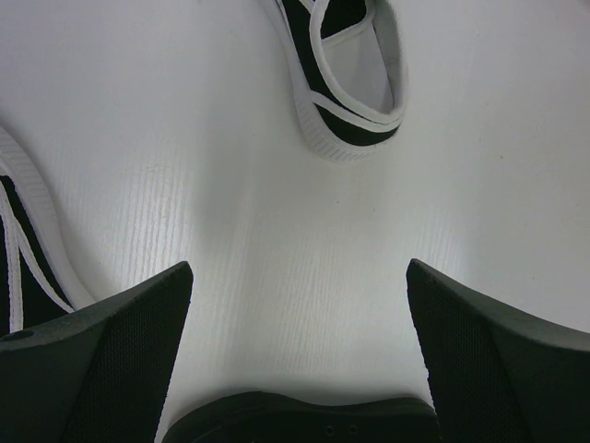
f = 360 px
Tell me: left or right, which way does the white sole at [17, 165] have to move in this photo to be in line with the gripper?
Right.
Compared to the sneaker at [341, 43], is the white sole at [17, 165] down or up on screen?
Down.
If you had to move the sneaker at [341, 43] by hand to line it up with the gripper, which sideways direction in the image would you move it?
Left.
